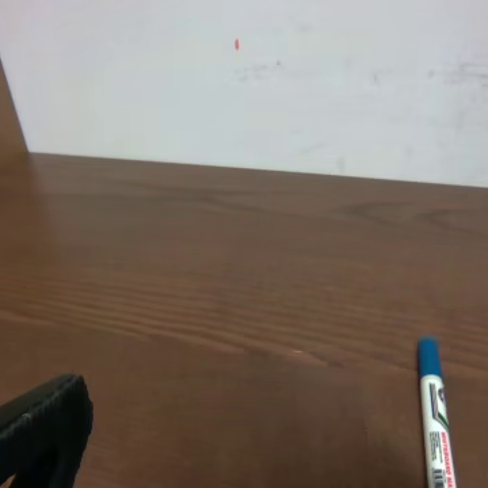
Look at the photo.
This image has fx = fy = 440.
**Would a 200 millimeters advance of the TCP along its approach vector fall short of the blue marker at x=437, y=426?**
No.

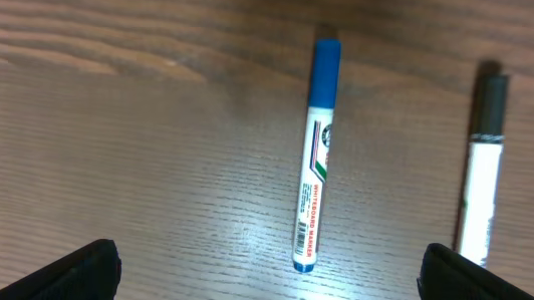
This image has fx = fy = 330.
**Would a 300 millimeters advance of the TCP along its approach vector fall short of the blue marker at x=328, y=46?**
No.

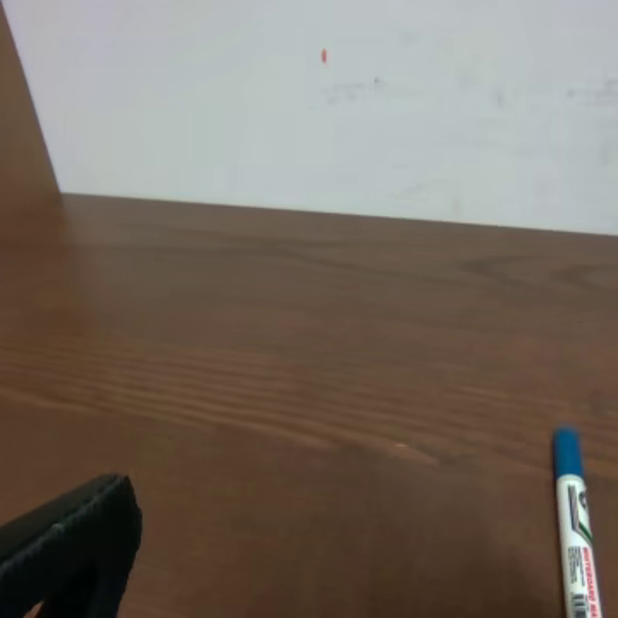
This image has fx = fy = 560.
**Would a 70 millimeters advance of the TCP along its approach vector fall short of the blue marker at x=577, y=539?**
Yes.

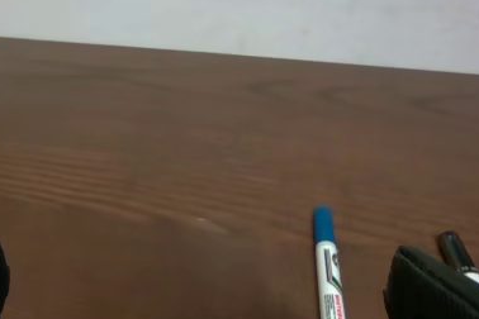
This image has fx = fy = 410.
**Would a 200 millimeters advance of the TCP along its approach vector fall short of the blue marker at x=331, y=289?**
No.

